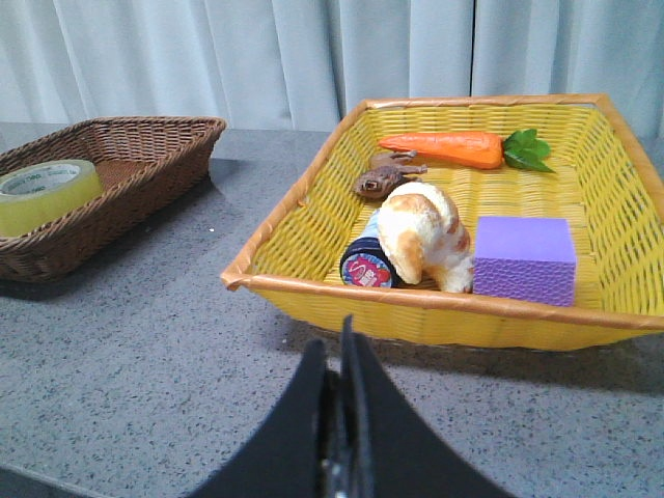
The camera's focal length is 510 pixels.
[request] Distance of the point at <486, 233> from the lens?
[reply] 0.351 metres.
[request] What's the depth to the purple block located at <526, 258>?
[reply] 0.320 metres.
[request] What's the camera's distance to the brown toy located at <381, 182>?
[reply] 0.523 metres.
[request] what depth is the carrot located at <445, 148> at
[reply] 0.575 metres.
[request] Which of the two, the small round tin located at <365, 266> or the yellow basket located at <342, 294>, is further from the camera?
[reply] The small round tin.
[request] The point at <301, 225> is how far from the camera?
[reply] 0.443 metres.
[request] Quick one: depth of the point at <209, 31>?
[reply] 0.800 metres.
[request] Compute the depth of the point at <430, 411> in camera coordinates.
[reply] 0.311 metres.
